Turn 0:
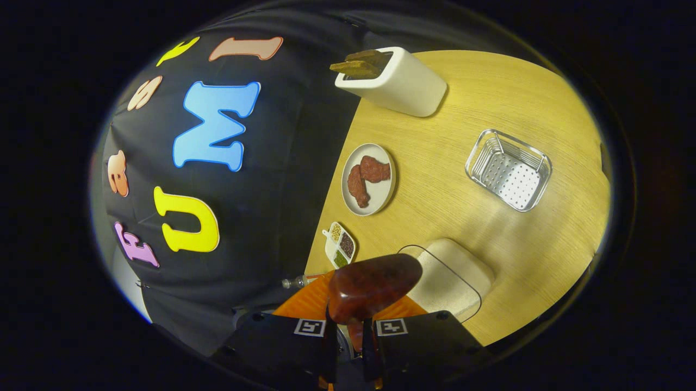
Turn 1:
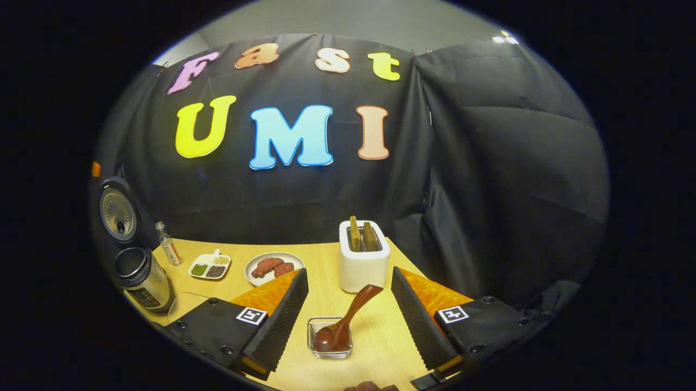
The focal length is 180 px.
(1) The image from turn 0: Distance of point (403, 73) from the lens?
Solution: The camera is 19.9 centimeters from point (403, 73).
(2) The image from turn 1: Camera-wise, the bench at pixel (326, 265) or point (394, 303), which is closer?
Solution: That's point (394, 303).
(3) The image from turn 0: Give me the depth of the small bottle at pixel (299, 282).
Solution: I'd say 57.3 centimeters.
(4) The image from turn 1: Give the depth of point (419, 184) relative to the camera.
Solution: It's roughly 93.5 centimeters from the lens.
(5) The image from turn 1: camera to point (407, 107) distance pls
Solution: Estimated at 87.3 centimeters.
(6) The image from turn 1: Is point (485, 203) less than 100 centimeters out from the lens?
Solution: yes
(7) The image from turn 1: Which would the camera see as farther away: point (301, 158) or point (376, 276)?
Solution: I think point (301, 158).
